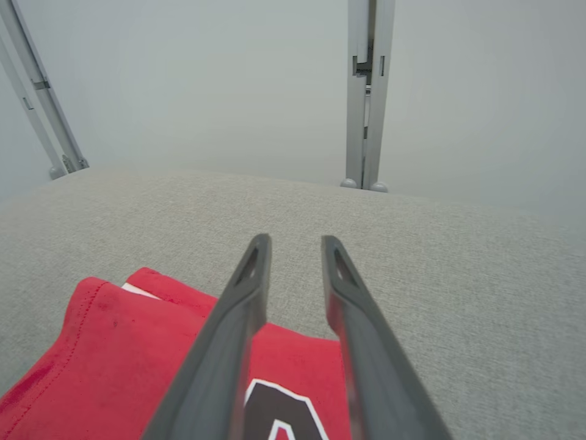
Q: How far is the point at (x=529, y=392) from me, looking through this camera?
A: Approximately 177 millimetres
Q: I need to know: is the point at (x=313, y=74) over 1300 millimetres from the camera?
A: Nope
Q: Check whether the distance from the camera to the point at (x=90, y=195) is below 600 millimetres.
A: Yep
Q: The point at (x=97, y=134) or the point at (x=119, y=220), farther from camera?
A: The point at (x=97, y=134)
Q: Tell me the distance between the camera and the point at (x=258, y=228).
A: Approximately 336 millimetres
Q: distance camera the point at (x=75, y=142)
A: Approximately 1036 millimetres
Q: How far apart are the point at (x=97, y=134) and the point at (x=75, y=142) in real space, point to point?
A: Approximately 134 millimetres
